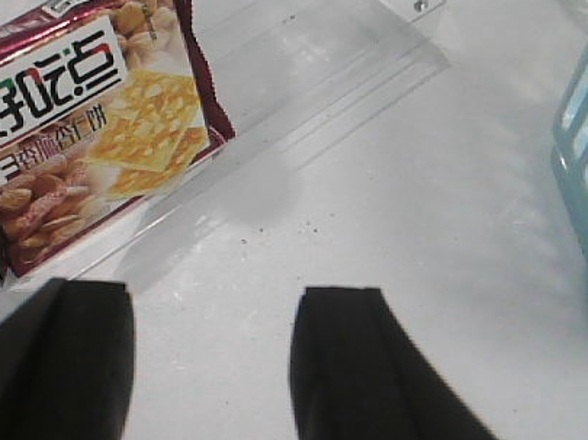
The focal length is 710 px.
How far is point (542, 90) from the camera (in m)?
0.46
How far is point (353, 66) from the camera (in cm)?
46.9
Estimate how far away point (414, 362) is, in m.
0.09
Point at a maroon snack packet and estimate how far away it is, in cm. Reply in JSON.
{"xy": [79, 109], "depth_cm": 33.1}
